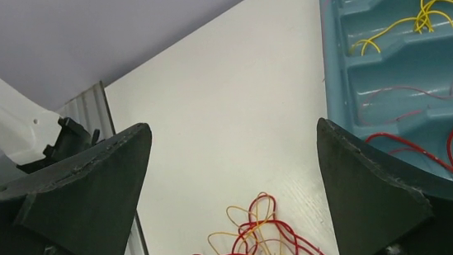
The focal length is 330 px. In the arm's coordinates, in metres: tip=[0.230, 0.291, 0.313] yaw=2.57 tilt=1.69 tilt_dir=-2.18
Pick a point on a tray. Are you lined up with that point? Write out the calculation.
Tray: at (333, 51)
Spot straight below the gripper: below the picture
Error right in the picture ≈ 0.072 m
Error up in the picture ≈ 0.257 m
Picture right, in the arm's axes = (cos(yaw), sin(yaw)) = (cos(2.57), sin(2.57)) = (-0.841, 0.541)
Picture up, in the arm's axes = (-sin(yaw), cos(yaw)) = (-0.541, -0.841)
Move = error right * picture right + error up * picture up = 0.072 * (-0.841, 0.541) + 0.257 * (-0.541, -0.841) = (-0.200, -0.177) m
New position = tip + move = (0.230, 0.291) + (-0.200, -0.177) = (0.030, 0.114) m
Length of the move = sqrt((-0.200)^2 + (-0.177)^2) = 0.267 m
Lined up (within 0.02 m)? 0.267 >= 0.02, so no
